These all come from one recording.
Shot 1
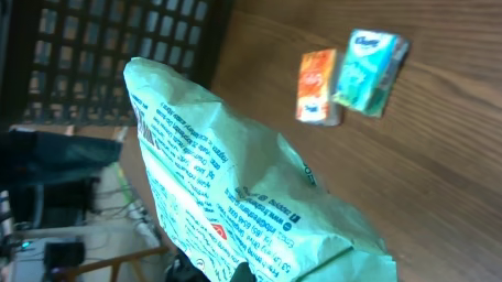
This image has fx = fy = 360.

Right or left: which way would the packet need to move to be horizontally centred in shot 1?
left
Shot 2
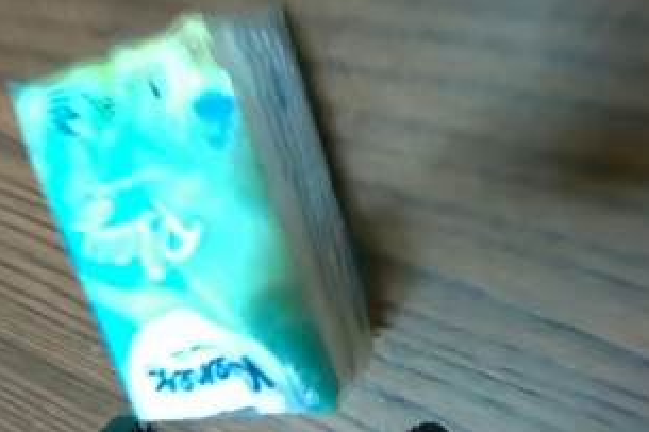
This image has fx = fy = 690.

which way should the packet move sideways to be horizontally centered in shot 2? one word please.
right
